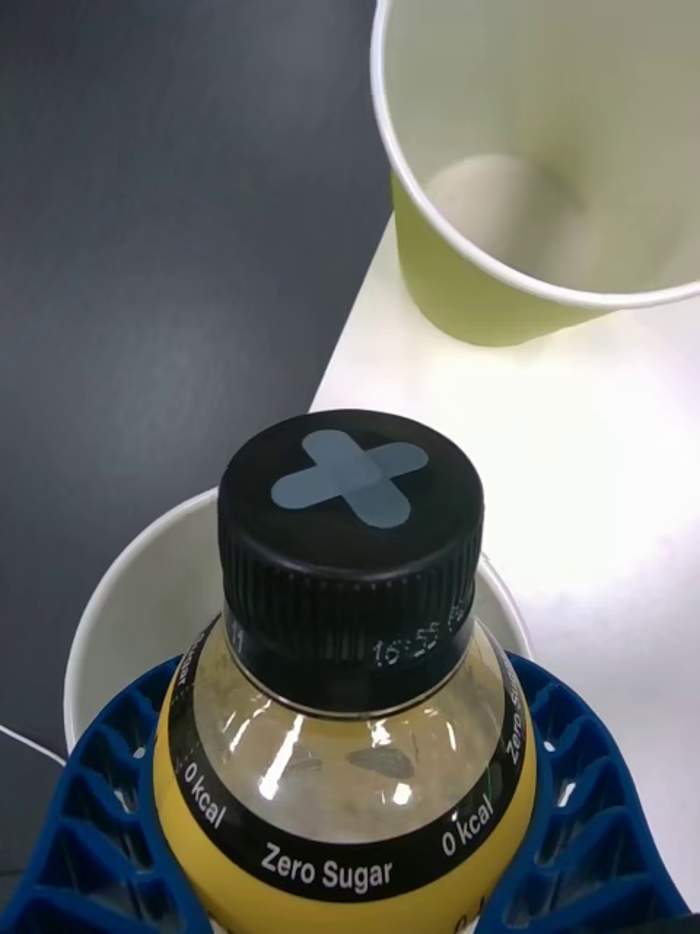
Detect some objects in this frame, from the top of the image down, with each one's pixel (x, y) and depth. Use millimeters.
white paper cup: [544, 155], 443 mm
white paper cup: [165, 587], 302 mm

